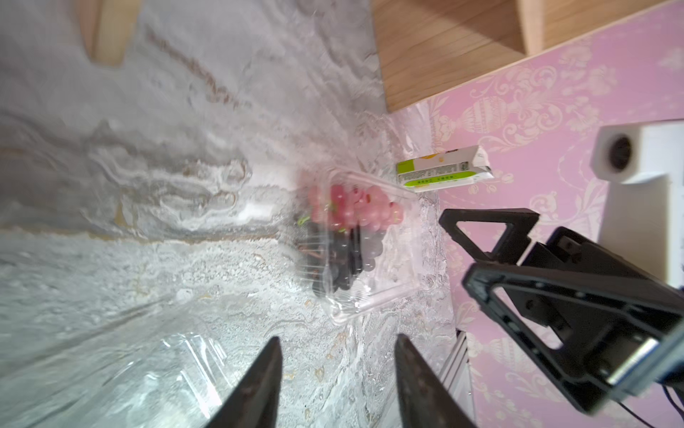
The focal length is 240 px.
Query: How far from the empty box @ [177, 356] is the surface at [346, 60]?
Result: 37.4 cm
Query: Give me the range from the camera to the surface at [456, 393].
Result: 57.6 cm
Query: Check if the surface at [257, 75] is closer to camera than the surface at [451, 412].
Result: no
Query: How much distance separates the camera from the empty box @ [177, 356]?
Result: 16.7 cm
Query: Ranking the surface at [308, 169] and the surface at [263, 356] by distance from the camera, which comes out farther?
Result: the surface at [308, 169]
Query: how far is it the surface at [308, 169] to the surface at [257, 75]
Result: 10.0 cm
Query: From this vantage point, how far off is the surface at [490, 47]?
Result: 32.5 cm
